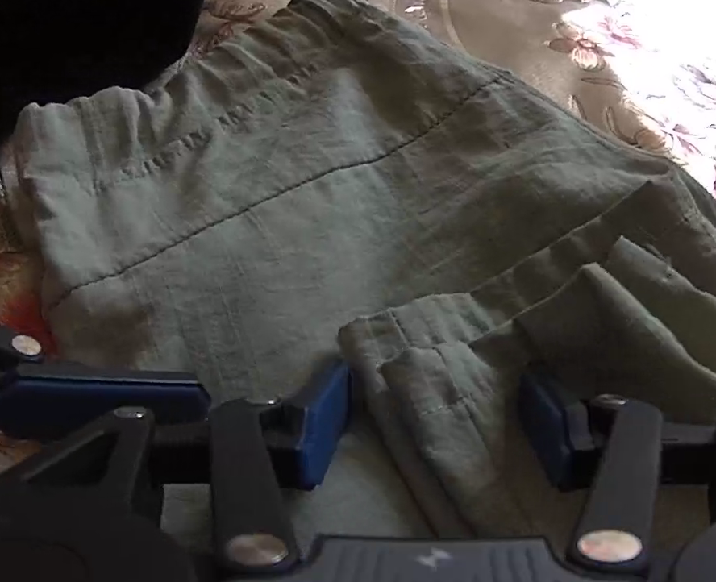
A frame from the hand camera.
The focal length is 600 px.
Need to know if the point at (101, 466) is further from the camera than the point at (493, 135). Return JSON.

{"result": false}

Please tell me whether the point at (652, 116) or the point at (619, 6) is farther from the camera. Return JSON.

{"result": "point at (619, 6)"}

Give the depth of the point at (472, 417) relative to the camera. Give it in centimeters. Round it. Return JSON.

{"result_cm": 13}

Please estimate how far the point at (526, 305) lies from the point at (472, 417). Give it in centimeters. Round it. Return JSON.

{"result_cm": 4}

